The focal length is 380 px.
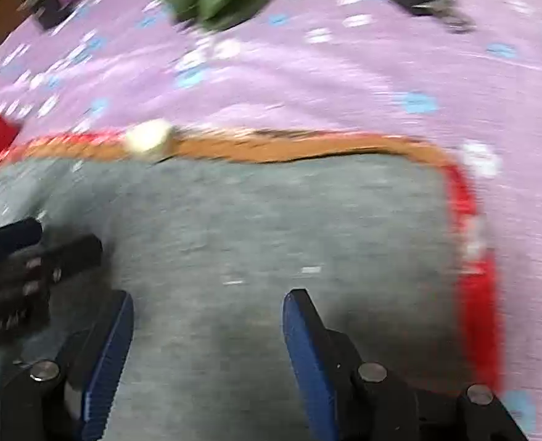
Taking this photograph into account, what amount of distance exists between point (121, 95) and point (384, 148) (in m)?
0.23

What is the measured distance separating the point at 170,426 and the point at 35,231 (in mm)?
156

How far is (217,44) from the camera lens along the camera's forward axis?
300 mm

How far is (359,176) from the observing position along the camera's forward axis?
0.19m

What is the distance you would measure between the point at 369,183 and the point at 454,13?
0.20 meters

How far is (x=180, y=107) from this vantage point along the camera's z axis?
263 mm

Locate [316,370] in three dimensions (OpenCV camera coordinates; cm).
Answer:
(1.2, 3.5, 8.5)

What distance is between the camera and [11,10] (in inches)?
44.92

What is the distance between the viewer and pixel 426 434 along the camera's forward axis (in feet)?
0.23

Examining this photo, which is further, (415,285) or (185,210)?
(185,210)

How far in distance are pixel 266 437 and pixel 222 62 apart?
0.26 metres

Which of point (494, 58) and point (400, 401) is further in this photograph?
point (494, 58)

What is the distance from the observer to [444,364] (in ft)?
0.46

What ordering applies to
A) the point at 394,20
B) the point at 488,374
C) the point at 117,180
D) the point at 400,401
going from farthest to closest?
the point at 394,20 > the point at 117,180 > the point at 488,374 > the point at 400,401

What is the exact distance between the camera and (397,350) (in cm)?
14.9

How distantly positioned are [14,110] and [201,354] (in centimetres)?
36.5

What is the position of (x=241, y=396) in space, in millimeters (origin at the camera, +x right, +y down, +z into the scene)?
(-11, 77, 154)

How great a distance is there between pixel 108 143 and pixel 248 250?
5.47 inches

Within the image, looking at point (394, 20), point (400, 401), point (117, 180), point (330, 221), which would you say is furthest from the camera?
point (394, 20)

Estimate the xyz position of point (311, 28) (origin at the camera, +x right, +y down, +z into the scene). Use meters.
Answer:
(0.039, -0.158, 0.287)

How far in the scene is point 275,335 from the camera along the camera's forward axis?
16.5 centimetres

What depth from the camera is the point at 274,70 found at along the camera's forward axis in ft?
0.87

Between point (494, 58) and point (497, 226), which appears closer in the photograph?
point (497, 226)
